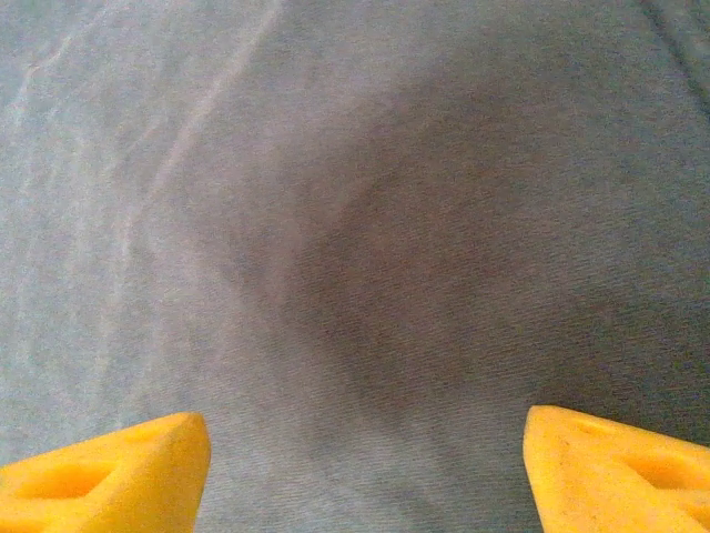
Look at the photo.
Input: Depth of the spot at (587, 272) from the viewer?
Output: 9.5 centimetres
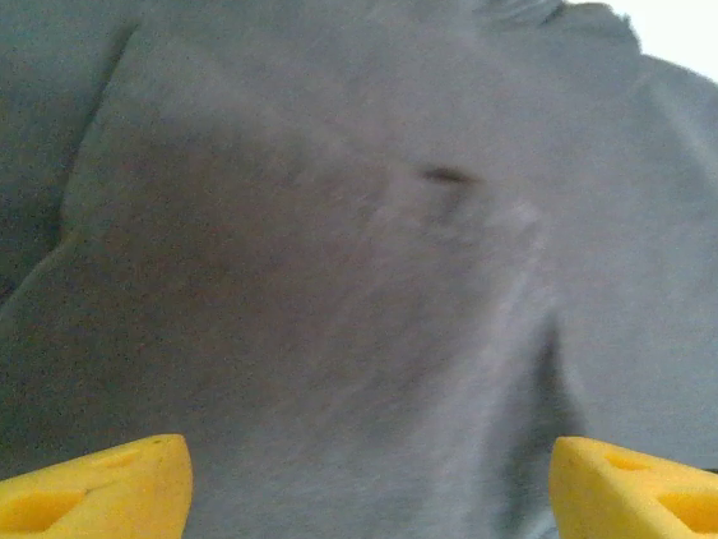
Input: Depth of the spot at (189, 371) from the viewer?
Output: 13.8 centimetres
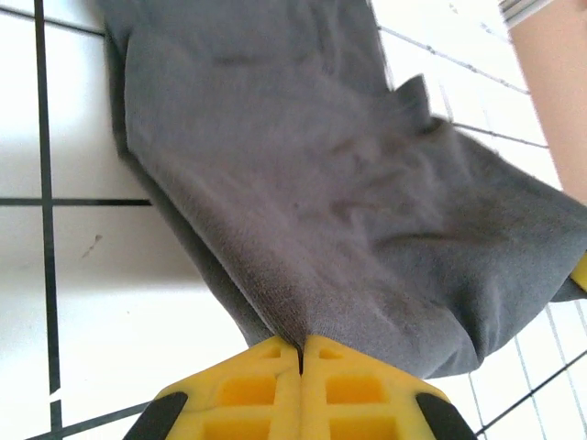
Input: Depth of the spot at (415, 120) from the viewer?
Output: 34.2 centimetres
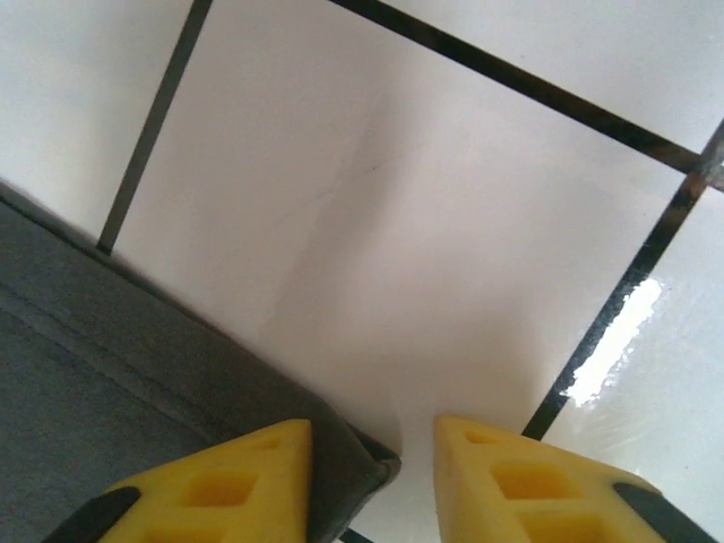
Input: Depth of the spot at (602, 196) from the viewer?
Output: 8.1 centimetres
